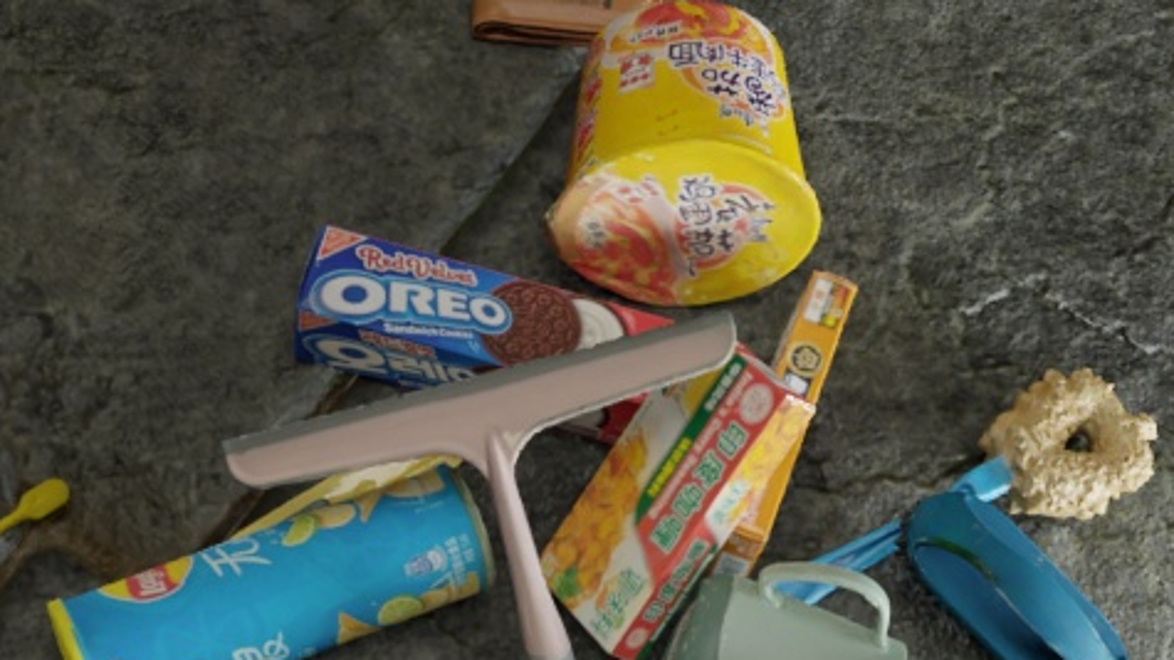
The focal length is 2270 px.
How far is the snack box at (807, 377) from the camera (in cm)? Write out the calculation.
Edges: (834, 272), (728, 567)
Physical span ≈ 16.2 cm
Apparent span = √((834 − 728)² + (567 − 272)²) = 313 px
Depth = focal length × physical span / apparent span = 2270 × 16.2 / 313 = 117.5 cm
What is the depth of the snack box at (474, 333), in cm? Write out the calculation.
Edges: (296, 306), (638, 398)
Physical span ≈ 18.5 cm
Apparent span = √((638 − 296)² + (398 − 306)²) = 354 px
Depth = focal length × physical span / apparent span = 2270 × 18.5 / 354 = 118.6 cm
